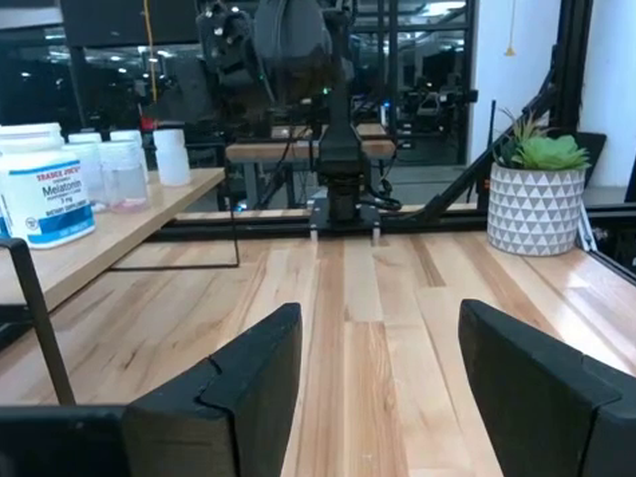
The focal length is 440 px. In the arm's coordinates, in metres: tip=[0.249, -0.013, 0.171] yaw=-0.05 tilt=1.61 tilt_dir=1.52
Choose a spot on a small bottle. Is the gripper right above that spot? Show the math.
Small bottle: at (118, 152)
Going straight down, the gripper lands: below the picture
Gap right in the picture ≈ -0.207 m
Gap up in the picture ≈ 0.291 m
Picture right, in the arm's axes = (cos(yaw), sin(yaw)) = (cos(-0.05), sin(-0.05)) = (0.999, -0.050)
Picture up, in the arm's axes = (-sin(yaw), cos(yaw)) = (0.050, 0.999)
Move = gap right · picture right + gap up · picture up = -0.207 · (0.999, -0.050) + 0.291 · (0.050, 0.999) = (-0.192, 0.301) m
New position = tip + move = (0.249, -0.013) + (-0.192, 0.301) = (0.057, 0.288) m
Distance to move = √((-0.192)² + 0.301²) = 0.357 m
Lined up (within 0.02 m)? 0.357 ≥ 0.02, so no
